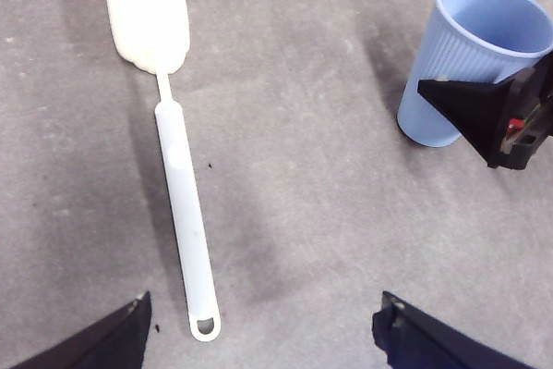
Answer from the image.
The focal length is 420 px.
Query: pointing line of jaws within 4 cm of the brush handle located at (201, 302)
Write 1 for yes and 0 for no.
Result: 0
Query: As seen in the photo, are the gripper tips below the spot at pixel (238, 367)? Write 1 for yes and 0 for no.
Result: 0.
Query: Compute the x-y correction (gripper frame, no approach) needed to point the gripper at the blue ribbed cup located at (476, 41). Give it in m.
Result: 0.135 m right, 0.086 m up.
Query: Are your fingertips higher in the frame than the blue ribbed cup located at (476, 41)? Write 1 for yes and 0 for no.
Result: 0.
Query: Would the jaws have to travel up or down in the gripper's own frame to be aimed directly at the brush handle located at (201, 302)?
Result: Down.
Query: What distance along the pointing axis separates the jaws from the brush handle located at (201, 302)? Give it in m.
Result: 0.117 m.
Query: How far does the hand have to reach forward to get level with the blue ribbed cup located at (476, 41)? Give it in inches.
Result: 7.0 in.
